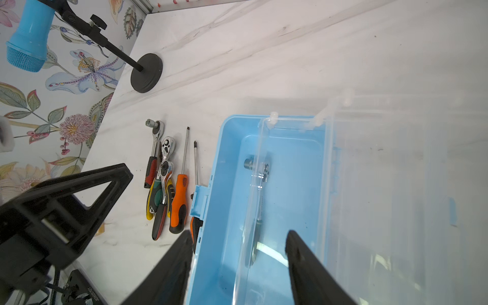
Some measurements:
Prompt: lateral offset of the orange-handled screwdriver at x=178, y=204 from the gripper fingers?
Response: left: 10.7 cm

Prompt: How far is the orange-handled screwdriver at x=178, y=204 in front of your fingers, counting only the gripper's forward direction?
Response: ~17.8 cm

